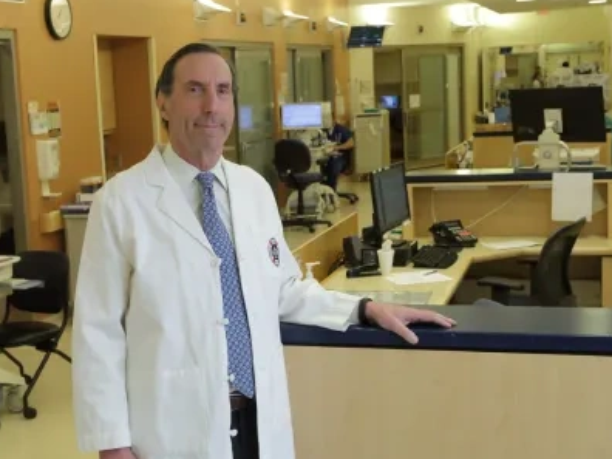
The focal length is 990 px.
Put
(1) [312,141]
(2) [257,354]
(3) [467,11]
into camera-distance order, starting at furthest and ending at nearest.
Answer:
(3) [467,11] > (1) [312,141] > (2) [257,354]

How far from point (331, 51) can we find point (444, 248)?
9.39 metres

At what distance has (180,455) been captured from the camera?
1.97m

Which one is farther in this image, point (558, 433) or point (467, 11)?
point (467, 11)

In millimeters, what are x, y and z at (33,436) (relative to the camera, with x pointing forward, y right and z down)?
(4838, -1357, 1034)

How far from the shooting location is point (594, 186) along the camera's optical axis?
230 inches

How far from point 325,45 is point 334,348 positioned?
12052mm

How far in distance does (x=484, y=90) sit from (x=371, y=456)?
1642cm

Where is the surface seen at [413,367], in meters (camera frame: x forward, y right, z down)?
(2.38, 0.25, 0.33)

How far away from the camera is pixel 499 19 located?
1806cm

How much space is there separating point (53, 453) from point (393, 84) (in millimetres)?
13005

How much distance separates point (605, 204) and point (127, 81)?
4577mm

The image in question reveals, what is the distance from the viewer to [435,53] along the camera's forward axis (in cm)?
1709

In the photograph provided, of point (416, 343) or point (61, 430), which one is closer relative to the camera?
point (416, 343)

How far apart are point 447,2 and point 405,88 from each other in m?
1.53

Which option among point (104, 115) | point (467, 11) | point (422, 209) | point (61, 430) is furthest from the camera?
point (467, 11)

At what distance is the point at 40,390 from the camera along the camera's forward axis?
5.56 m

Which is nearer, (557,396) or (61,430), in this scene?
(557,396)

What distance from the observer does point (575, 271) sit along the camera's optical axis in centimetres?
610

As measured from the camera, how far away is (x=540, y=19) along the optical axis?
1774cm

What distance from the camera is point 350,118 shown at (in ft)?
49.5

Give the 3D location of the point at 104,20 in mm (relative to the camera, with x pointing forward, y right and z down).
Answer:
(7830, -1611, -1671)

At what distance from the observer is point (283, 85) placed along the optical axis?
1222 centimetres
